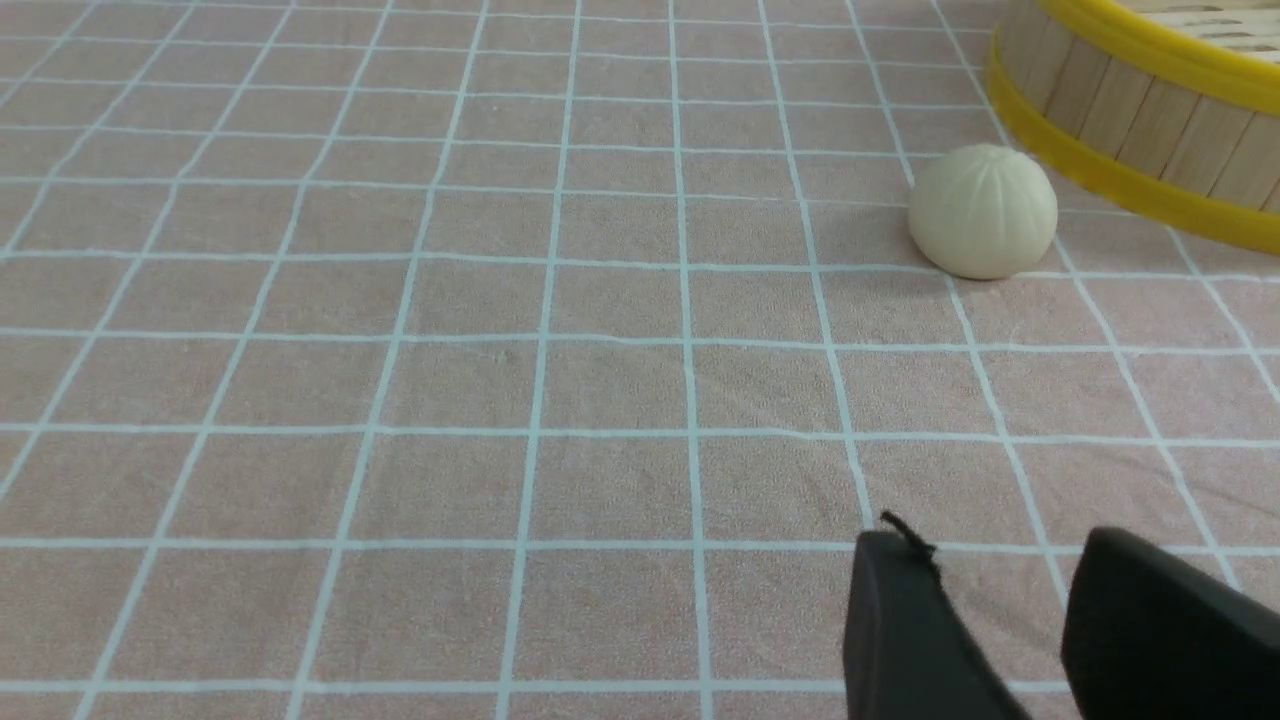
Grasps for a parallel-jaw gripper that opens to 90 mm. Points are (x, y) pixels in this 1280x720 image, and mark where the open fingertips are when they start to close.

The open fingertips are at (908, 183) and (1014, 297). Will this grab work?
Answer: Yes

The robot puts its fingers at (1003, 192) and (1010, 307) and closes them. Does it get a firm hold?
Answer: Yes

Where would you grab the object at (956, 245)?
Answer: [[868, 215], [1081, 245]]

